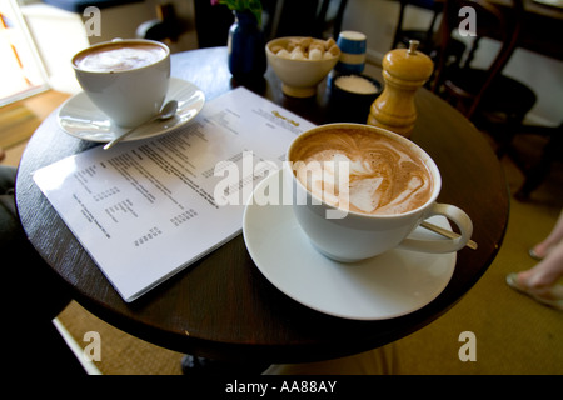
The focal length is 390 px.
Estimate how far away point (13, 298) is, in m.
0.415
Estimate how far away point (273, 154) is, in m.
0.412
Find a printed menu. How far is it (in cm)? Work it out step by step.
Pixel: (169, 190)
Edges: (79, 240), (299, 118)
Size in pixels = √((299 − 79)² + (240 − 118)²) = 252 px
Real size ≈ 23.3 cm
Depth = focal length × real size ÷ size in pixels = 390 × 23.3 ÷ 252 = 36.1 cm
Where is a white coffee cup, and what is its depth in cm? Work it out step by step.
Pixel: (369, 226)
Edges: (292, 191), (469, 234)
Size in pixels = √((469 − 292)² + (234 − 191)²) = 182 px
Real size ≈ 12.7 cm
Depth = focal length × real size ÷ size in pixels = 390 × 12.7 ÷ 182 = 27.2 cm
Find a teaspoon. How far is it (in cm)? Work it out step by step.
Pixel: (158, 116)
Edges: (104, 148), (177, 104)
Size in pixels = √((177 − 104)² + (148 − 104)²) = 85 px
Real size ≈ 9.6 cm
Depth = focal length × real size ÷ size in pixels = 390 × 9.6 ÷ 85 = 44.0 cm
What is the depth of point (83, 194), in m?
0.344
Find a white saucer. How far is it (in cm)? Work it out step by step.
Pixel: (343, 280)
Edges: (245, 243), (438, 293)
Size in pixels = √((438 − 245)² + (293 − 243)²) = 199 px
Real size ≈ 14.9 cm
Depth = focal length × real size ÷ size in pixels = 390 × 14.9 ÷ 199 = 29.2 cm
